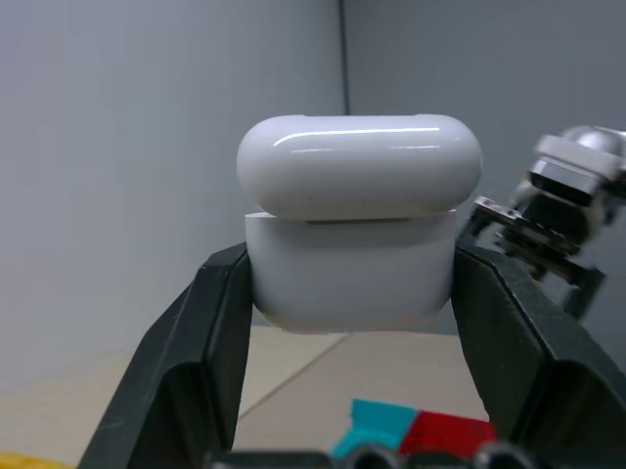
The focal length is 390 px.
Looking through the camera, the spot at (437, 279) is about 8.7 centimeters away.
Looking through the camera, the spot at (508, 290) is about 6.9 centimeters away.
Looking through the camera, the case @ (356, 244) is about 8.6 centimeters away.
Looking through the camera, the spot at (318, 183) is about 7.4 centimeters away.
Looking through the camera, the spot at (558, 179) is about 24.1 centimeters away.
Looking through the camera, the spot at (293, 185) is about 7.3 centimeters away.
